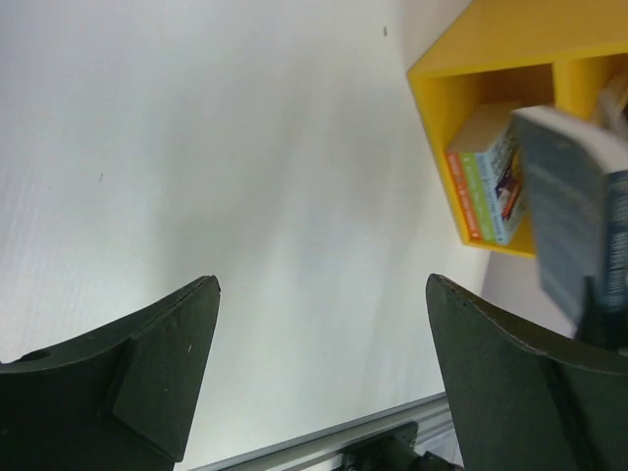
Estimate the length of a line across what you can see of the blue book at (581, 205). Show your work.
True size ≈ 13.4 cm
Endpoints: (567, 115), (597, 303)
Size in pixels = sqrt((597 - 567)^2 + (303 - 115)^2) = 190 px
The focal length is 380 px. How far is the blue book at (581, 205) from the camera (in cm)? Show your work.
Depth = focal length * true size / size in pixels = 380 * 13.4 / 190 = 26.8 cm
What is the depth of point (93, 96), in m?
0.28
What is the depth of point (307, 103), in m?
0.41
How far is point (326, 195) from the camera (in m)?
0.45
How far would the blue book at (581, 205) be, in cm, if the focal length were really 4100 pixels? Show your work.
Depth = focal length * true size / size in pixels = 4100 * 13.4 / 190 = 289.2 cm
